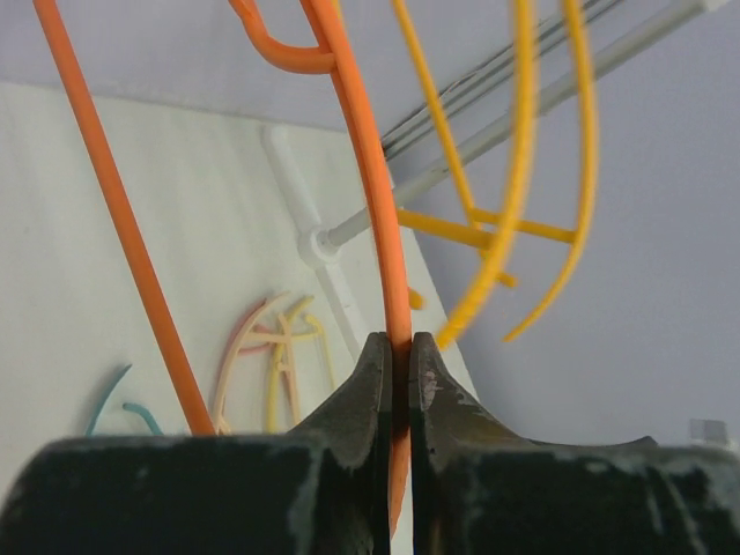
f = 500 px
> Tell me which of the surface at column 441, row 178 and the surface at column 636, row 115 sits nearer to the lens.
the surface at column 441, row 178
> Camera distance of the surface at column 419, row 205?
94.4 cm
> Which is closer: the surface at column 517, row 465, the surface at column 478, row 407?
the surface at column 517, row 465
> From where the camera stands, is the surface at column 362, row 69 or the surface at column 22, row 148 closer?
the surface at column 22, row 148
